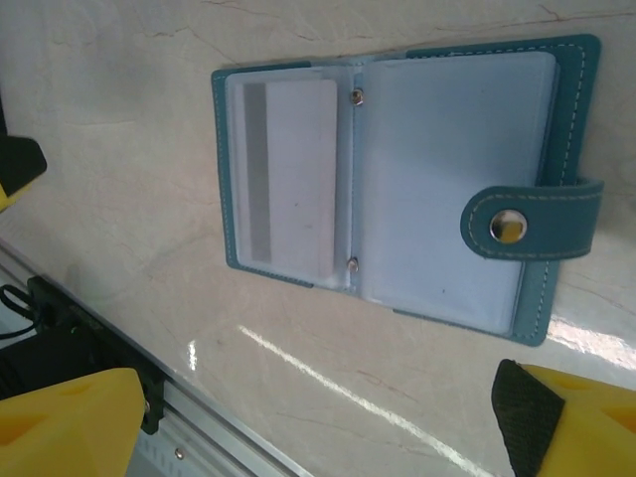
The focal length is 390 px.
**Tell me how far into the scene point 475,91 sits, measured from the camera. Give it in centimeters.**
The camera is 12.8 cm from point 475,91.

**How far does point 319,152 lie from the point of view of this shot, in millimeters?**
The camera is 166 mm from point 319,152.

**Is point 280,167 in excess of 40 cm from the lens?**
No.

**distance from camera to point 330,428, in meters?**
I'd say 0.222 m.

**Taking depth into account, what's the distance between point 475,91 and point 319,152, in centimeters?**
Around 6.5 cm.

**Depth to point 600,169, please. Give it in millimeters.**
That's 123 mm.

